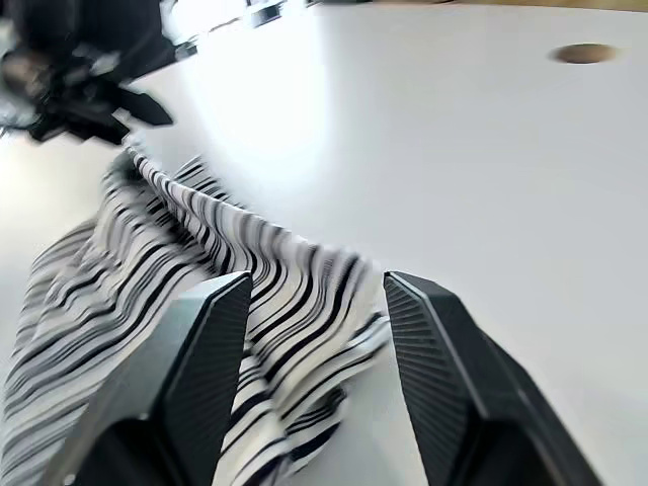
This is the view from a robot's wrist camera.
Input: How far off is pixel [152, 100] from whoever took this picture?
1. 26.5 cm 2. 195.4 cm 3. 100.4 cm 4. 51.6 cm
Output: 1
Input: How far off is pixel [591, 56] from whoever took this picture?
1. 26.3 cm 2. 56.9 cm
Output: 1
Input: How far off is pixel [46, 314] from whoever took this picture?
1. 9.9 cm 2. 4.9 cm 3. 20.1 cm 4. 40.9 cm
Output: 3
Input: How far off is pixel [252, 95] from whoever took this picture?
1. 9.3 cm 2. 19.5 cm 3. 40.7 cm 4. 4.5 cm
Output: 3
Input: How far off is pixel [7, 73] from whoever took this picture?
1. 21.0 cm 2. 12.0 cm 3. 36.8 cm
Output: 1
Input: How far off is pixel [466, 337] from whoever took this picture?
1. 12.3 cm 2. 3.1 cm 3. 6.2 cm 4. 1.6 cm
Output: 3
